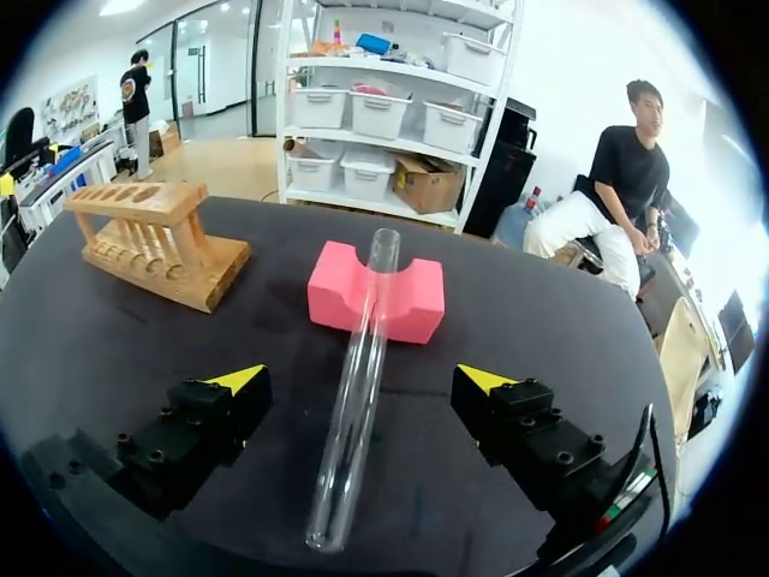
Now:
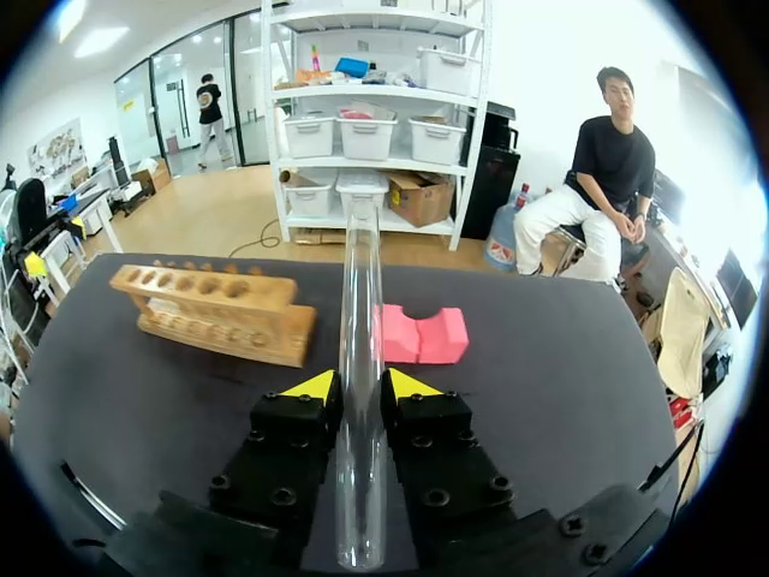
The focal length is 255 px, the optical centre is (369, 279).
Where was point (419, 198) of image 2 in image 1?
[426, 184]
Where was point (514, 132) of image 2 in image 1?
[533, 133]
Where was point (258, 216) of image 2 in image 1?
[259, 187]
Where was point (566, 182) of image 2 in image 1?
[578, 188]
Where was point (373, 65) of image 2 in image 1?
[395, 46]
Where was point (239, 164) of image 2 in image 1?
[250, 134]
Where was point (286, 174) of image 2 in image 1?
[291, 143]
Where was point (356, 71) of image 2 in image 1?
[376, 48]
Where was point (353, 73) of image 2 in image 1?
[373, 50]
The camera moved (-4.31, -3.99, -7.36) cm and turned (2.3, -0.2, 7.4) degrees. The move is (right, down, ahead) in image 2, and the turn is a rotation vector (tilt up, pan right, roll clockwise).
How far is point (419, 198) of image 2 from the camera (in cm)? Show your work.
Same point in image 1: (426, 184)
Lens distortion: small
With the camera's turn undone = (426, 184) rotated by (-2.3, 0.2, -7.4) degrees = (414, 189)
Shift in y = 189 - 198 = -9 px, too small to triangulate
Depth ≈ 139.1 cm
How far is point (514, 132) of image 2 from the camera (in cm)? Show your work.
Same point in image 1: (533, 133)
Lens distortion: too large to triangulate
Depth ≈ 131.0 cm
